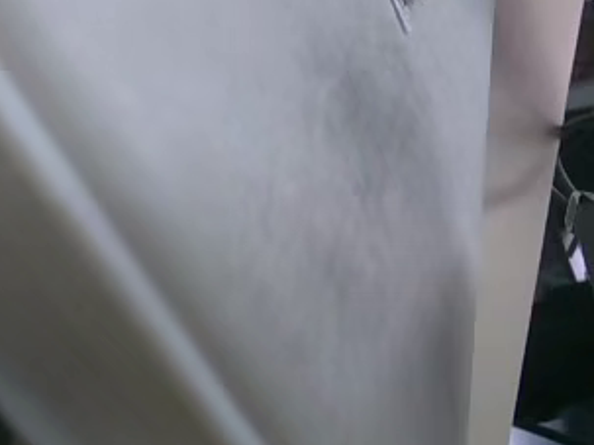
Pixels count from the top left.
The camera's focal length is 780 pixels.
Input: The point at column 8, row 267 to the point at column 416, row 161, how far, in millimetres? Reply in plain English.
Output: Estimated: 56 millimeters.
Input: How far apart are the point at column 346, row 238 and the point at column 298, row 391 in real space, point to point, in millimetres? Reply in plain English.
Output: That's roughly 18 millimeters.
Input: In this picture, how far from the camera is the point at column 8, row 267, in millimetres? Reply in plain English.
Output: Close to 55 millimeters.
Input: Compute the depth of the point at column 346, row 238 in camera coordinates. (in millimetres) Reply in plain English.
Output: Roughly 76 millimeters from the viewpoint.
